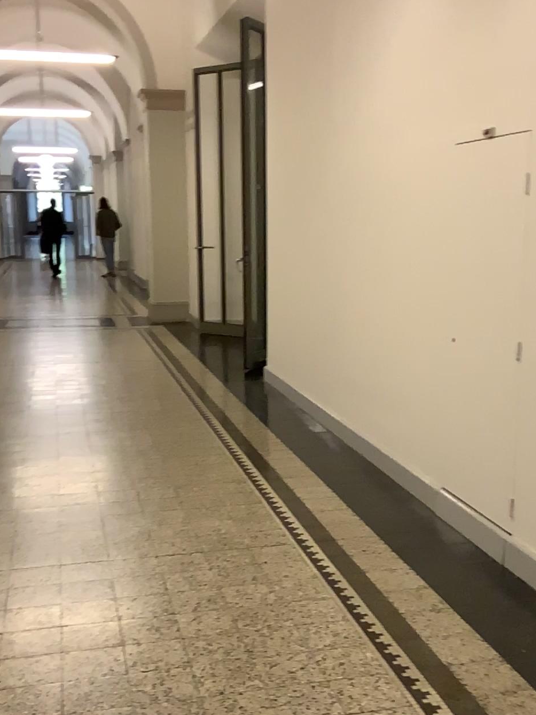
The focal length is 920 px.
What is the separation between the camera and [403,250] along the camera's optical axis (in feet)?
15.9

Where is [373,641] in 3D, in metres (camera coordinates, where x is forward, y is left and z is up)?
(3.08, -0.36, -0.97)

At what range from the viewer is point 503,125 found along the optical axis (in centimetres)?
368

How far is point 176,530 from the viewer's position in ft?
13.7

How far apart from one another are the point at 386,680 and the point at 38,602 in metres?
1.36

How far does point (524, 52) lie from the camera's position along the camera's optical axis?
11.5ft

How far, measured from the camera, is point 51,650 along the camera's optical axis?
3026mm

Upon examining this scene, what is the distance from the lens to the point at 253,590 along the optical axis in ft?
11.5

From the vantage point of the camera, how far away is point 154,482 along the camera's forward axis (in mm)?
4896

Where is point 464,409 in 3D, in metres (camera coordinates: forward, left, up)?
(4.16, -0.90, -0.24)

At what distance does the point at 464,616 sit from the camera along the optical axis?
10.7ft

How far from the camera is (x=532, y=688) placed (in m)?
2.73

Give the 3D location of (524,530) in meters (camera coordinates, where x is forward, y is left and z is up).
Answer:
(3.65, -1.04, -0.70)
